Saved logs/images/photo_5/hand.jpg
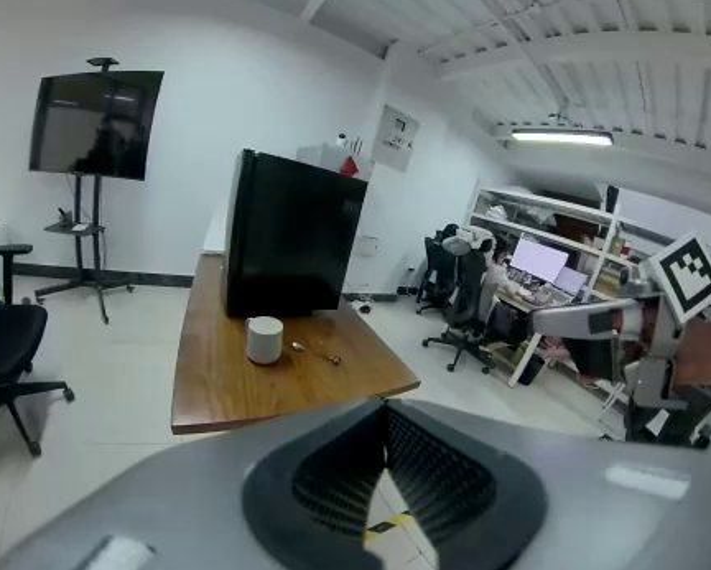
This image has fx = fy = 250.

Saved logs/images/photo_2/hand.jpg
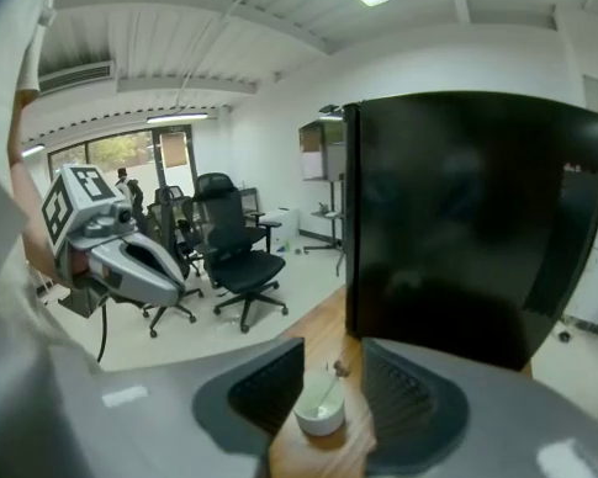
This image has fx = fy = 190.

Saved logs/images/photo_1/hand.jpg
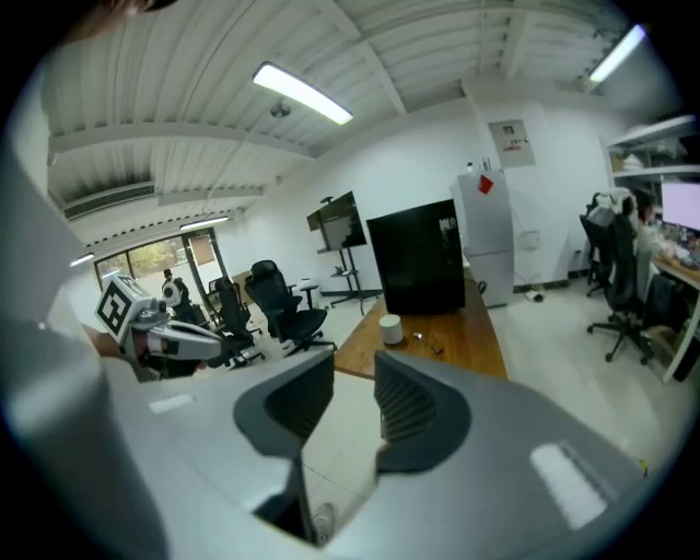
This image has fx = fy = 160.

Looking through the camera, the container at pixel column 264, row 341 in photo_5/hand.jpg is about 55 cm away.
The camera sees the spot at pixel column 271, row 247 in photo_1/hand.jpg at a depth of 405 cm.
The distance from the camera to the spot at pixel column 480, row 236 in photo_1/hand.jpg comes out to 140 cm.
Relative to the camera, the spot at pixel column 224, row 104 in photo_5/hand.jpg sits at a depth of 171 cm.
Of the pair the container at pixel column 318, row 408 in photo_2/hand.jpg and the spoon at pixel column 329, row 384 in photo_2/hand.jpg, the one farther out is the spoon.
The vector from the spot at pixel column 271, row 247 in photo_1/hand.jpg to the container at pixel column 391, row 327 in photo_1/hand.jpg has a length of 426 cm.
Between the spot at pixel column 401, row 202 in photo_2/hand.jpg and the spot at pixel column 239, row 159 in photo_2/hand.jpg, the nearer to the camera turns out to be the spot at pixel column 401, row 202 in photo_2/hand.jpg.
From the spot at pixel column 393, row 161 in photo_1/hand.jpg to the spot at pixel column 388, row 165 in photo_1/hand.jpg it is 9 cm.
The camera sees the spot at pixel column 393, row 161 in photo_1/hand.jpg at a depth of 203 cm.
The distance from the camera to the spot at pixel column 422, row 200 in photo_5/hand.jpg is 280 cm.
